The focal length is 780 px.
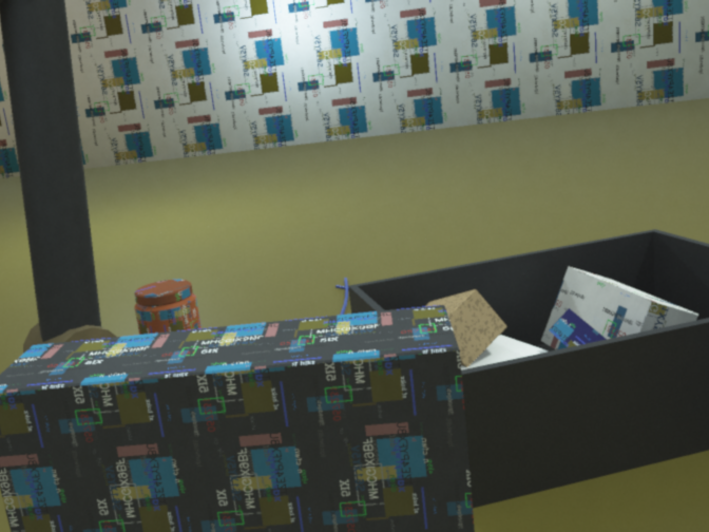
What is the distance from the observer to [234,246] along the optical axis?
5.710 ft

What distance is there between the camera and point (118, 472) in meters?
0.322

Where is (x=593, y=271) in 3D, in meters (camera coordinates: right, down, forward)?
(0.293, 0.007, 0.978)

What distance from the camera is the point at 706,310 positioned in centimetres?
92.1

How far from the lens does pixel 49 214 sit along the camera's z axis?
2.462ft

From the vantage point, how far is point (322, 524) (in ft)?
1.072

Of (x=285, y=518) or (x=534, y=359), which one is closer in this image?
(x=285, y=518)

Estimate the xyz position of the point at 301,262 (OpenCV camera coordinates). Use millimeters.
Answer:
(-105, -7, 1532)

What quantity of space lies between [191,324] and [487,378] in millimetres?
504

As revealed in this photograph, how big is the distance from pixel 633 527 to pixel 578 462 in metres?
0.075

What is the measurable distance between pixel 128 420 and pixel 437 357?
12.8 centimetres

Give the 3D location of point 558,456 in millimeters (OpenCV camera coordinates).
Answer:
(171, 160, 668)

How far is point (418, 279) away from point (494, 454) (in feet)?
0.997

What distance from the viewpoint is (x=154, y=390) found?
31.2 centimetres

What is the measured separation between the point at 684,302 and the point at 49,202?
0.729m

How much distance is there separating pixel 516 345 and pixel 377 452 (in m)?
0.501

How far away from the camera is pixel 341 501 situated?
32.4cm

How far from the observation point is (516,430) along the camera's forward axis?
651 mm

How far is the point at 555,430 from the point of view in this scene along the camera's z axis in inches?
26.02
